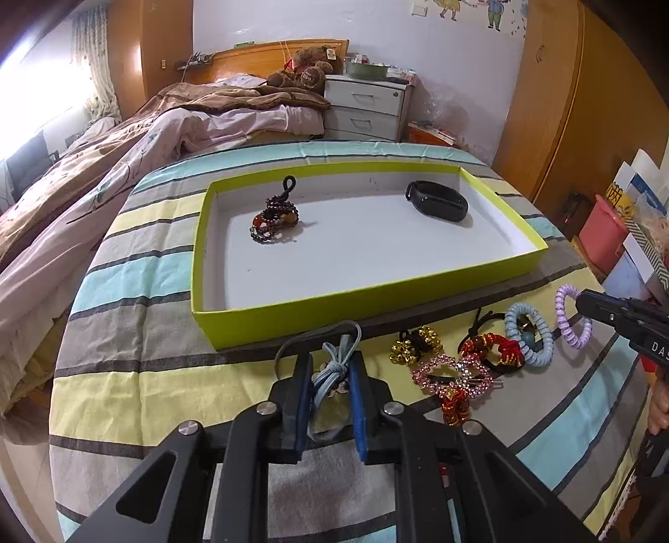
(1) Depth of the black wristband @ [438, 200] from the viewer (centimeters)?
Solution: 21.7 centimeters.
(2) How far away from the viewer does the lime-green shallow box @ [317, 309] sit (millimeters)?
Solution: 126 millimeters.
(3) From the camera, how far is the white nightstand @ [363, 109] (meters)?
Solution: 0.999 meters.
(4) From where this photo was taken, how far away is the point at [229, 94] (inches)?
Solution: 35.3 inches.
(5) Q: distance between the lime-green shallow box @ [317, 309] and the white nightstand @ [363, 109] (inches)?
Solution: 49.4 inches.
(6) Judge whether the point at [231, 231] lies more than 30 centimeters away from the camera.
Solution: No.
